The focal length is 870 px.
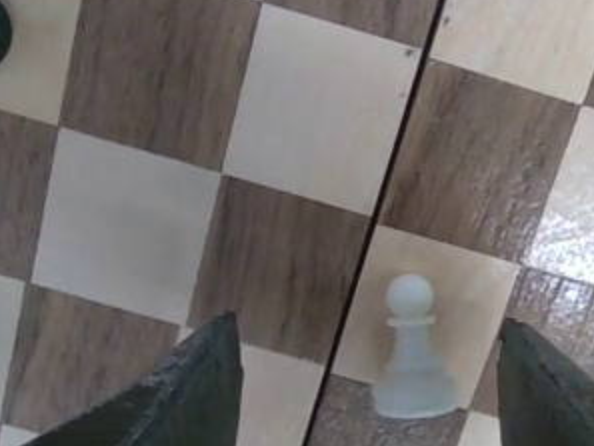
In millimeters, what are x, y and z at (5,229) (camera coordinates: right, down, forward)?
(-53, 1, 164)

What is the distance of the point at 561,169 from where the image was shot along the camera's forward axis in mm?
150

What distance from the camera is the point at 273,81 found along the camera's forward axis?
0.151 meters

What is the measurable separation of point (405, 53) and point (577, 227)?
4.4cm

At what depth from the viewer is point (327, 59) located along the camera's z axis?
149mm

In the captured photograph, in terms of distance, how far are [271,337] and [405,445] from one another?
0.112 ft

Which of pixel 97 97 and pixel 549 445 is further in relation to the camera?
pixel 97 97

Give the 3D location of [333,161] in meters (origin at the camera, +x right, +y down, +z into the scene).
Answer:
(0.007, -0.011, 0.154)

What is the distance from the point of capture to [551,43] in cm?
14.4

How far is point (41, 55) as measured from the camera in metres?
0.155

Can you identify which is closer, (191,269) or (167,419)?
(167,419)

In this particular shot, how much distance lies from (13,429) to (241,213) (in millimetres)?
65

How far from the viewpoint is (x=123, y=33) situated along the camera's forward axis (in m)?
0.152

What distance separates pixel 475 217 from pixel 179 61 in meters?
0.059

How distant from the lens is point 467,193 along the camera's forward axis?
0.153 metres

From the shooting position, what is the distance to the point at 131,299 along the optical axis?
0.541ft

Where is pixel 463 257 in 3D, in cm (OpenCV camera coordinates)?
(3.1, 0.6, 15.6)

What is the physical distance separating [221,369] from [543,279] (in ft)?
0.211

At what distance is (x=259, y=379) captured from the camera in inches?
6.56

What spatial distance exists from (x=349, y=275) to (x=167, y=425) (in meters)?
0.068

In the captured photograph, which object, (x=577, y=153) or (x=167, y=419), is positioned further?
(x=577, y=153)
